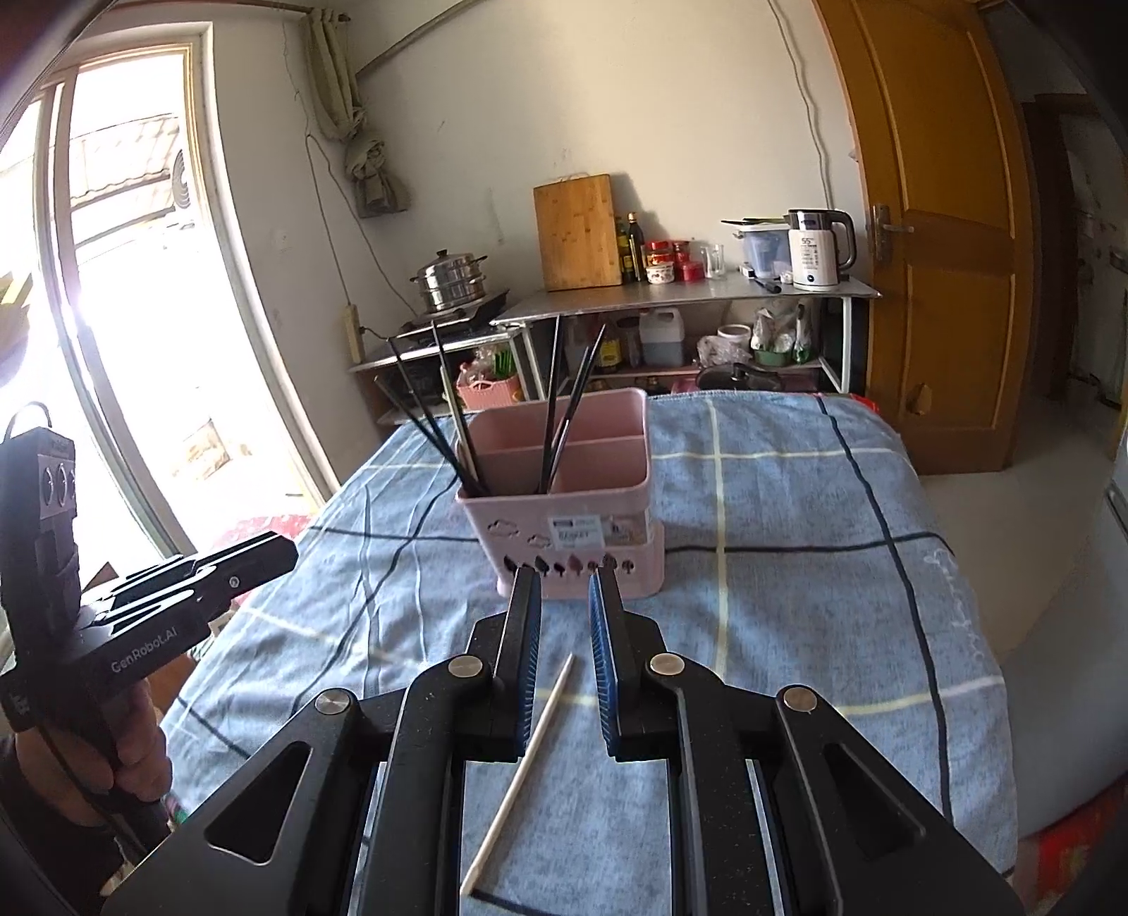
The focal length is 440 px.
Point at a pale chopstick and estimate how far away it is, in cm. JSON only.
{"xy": [562, 678], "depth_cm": 29.3}
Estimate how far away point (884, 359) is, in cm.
111.0
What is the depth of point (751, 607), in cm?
30.2
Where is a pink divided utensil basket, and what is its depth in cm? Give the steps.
Pixel: (593, 513)
Edges: (466, 514), (651, 490)
Size in the image = √((651 − 466)² + (514 − 490)²) = 187 px
Actual size ≈ 14.1 cm
Distance = focal length × actual size / size in the image = 440 × 14.1 / 187 = 33.2 cm
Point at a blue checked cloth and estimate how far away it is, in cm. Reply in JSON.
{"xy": [785, 500], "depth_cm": 39.0}
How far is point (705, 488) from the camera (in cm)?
44.0
